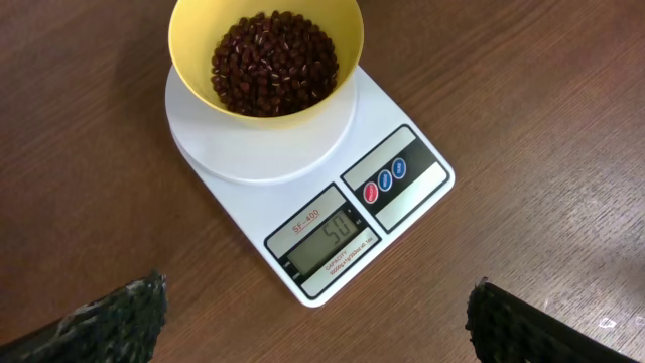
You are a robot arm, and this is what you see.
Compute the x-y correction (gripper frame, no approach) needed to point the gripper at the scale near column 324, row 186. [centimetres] 0.1 centimeters to the right; 3.7 centimeters down
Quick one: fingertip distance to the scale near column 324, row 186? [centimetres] Approximately 15.0 centimeters
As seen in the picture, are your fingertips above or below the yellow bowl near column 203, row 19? Below
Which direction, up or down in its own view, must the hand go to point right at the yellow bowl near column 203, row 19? Up
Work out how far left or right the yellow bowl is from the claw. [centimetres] 8.0 centimeters to the left
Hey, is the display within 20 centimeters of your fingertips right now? Yes
